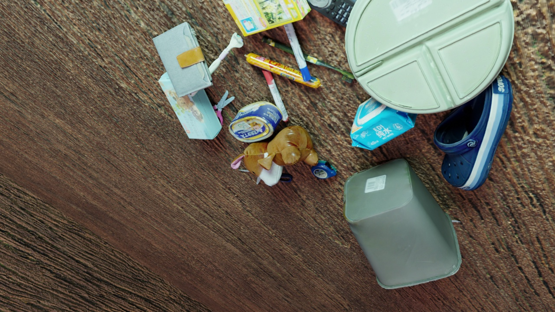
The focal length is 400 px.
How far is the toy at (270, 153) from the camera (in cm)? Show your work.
Edge pixels: (232, 168), (308, 132)
Actual size ≈ 19.6 cm
Apparent size = sqrt((308 - 232)^2 + (168 - 132)^2) = 84 px
Distance from the camera = focal length * actual size / apparent size = 400 * 19.6 / 84 = 93.3 cm
